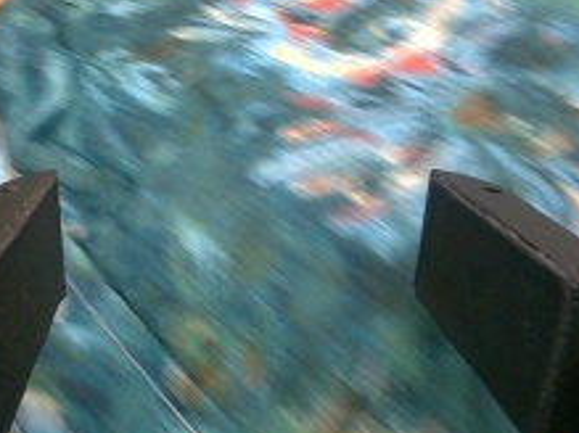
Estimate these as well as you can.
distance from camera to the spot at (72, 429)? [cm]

Around 12.1 centimeters

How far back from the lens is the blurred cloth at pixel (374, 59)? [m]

Around 0.164 meters

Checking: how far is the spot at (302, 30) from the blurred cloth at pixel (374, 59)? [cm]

Around 2.6 centimeters

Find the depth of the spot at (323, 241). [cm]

Around 13.8 centimeters

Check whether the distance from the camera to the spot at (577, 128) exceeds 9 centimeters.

Yes

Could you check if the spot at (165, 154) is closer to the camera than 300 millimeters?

Yes

